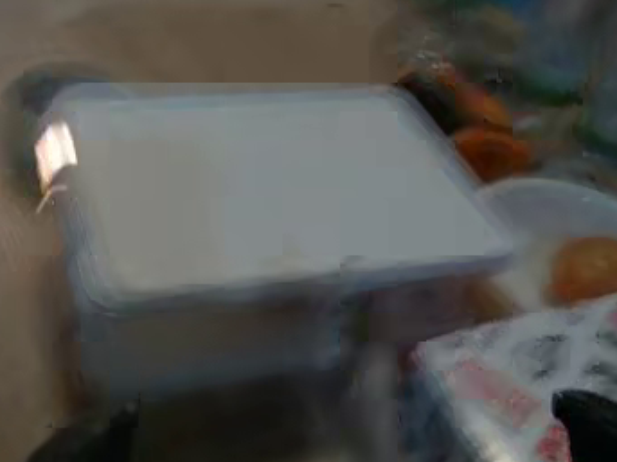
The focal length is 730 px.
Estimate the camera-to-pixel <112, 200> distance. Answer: 32.1cm
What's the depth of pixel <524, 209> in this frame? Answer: 51.3cm
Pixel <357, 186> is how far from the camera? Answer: 36.9cm
